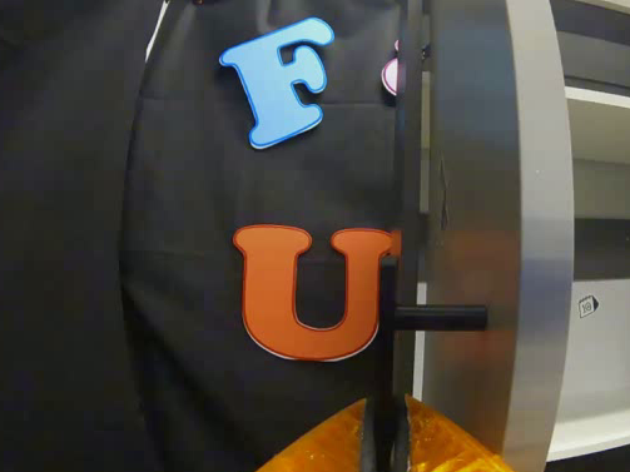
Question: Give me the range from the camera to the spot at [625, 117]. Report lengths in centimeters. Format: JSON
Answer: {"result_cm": 31.7}

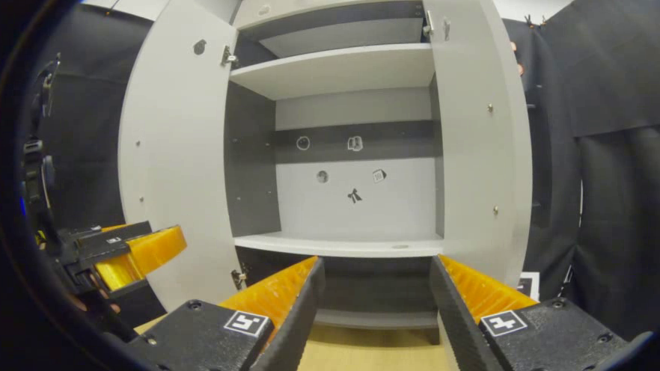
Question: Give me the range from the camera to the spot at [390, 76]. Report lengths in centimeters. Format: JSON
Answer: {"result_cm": 52.3}

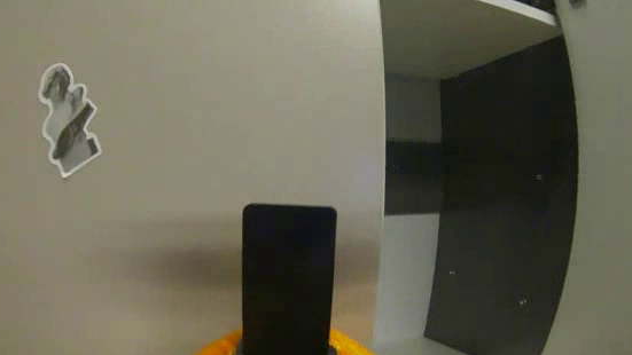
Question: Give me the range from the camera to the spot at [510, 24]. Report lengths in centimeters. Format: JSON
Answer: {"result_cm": 28.3}

